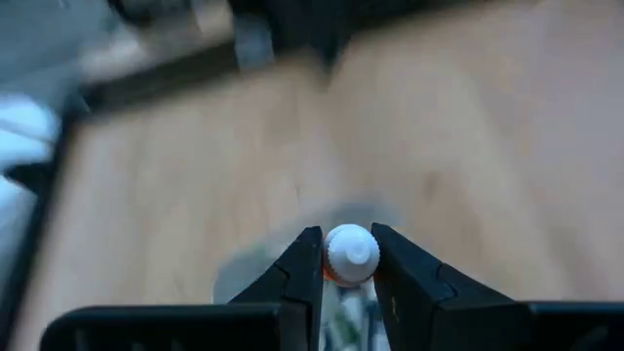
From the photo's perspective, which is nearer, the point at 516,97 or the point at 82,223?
the point at 516,97

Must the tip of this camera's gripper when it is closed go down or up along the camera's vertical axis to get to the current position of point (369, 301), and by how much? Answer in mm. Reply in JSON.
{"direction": "down", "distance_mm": 84}

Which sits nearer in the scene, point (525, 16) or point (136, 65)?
point (525, 16)

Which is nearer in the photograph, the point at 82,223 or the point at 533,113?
the point at 533,113

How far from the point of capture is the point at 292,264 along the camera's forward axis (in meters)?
0.075

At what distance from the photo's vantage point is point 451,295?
6.0cm

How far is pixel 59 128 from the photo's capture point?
48.1cm

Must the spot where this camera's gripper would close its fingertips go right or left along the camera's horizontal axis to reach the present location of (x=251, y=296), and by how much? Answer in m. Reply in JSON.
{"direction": "left", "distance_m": 0.022}

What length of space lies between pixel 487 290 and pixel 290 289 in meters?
0.040

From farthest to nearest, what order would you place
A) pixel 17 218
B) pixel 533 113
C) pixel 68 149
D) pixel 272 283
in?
pixel 68 149 > pixel 17 218 > pixel 533 113 > pixel 272 283

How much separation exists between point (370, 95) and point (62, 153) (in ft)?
1.489

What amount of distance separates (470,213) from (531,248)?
0.053 metres

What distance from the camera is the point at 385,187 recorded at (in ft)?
1.039

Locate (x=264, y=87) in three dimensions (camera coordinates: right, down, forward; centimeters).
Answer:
(-6.8, -12.6, 42.9)

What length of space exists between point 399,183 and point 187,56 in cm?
38.3

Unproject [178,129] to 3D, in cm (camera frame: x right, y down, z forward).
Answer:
(-18.8, -7.1, 43.8)

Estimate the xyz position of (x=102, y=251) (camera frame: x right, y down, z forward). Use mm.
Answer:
(-254, 85, 376)

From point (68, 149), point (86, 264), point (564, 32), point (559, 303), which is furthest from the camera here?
point (68, 149)

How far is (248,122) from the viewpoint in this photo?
40.8cm

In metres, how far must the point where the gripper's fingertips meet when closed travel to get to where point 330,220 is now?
0.208

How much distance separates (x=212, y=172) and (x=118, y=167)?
155mm

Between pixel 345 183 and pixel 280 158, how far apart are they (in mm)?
87

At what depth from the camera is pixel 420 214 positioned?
295 mm

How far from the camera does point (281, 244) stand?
0.319 meters

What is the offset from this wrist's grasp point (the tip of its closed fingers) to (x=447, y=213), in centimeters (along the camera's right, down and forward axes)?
(11.1, 1.1, 17.9)

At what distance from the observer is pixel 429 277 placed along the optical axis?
0.223 ft

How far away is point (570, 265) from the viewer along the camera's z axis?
245 mm
